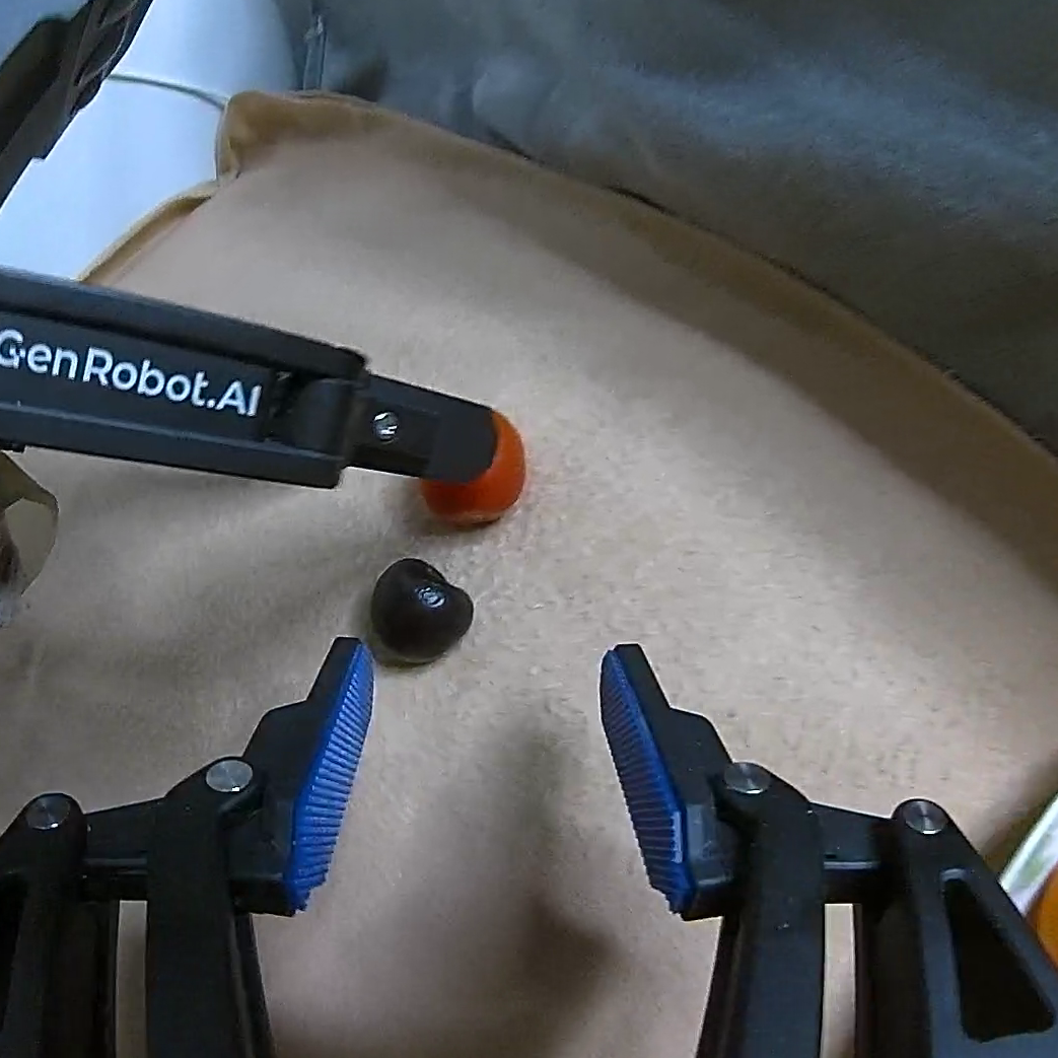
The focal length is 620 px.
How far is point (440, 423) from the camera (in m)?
0.13
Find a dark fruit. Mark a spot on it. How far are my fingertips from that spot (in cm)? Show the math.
Where the fingertips would meet: pixel (485, 671), depth ≈ 12.9 cm
Dark fruit: pixel (421, 608), depth ≈ 16.1 cm
Ahead = object depth − fingertip depth = 16.1 − 12.9 = 3.2 cm
Right of the fingertips ≈ -1.7 cm
Down from the fingertips ≈ -0.8 cm
Distance = √(ahead² + right² + down²) = √(3.2² + (-1.7)² + (-0.8)²) = 3.7 cm
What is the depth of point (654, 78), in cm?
14.9
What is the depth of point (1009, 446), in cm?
14.4
